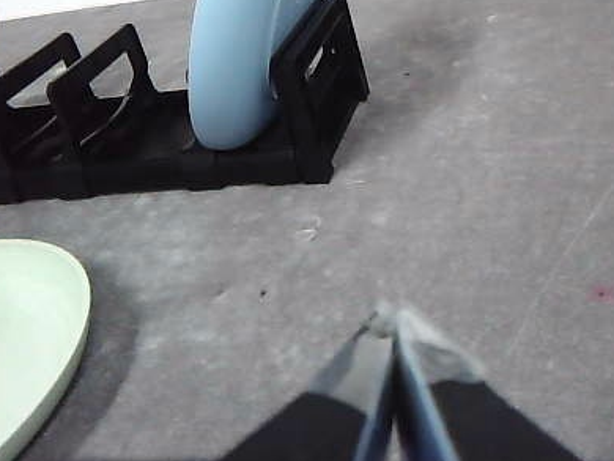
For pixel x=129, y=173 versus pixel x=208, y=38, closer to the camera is pixel x=208, y=38.
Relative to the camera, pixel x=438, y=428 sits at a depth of 3 in.
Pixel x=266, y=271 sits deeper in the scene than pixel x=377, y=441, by 10 in.
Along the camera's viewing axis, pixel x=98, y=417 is 13 in out.
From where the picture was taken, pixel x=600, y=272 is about 12 in away.
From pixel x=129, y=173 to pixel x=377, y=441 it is 15 in.
